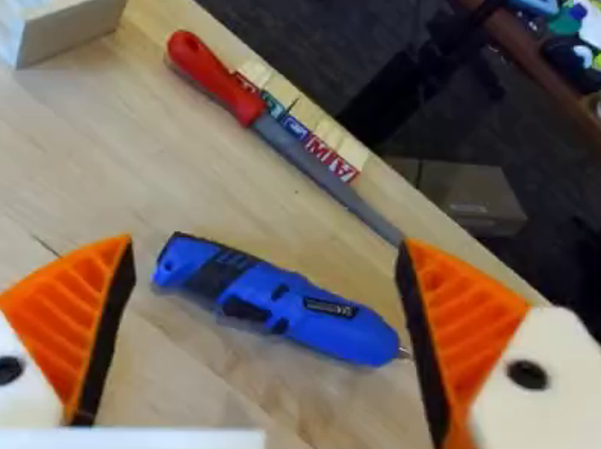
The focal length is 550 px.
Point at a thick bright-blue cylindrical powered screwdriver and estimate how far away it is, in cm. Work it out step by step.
Pixel: (255, 292)
Opposite edges: (159, 254), (402, 351)
Size in the image = sqrt((402 - 159)**2 + (351 - 254)**2) = 262 px
Physical size ~ 20.4 cm
Depth = focal length * physical size / size in the image = 550 * 20.4 / 262 = 42.8 cm
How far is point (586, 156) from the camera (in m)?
2.95
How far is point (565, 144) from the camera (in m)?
2.89
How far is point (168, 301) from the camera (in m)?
0.40
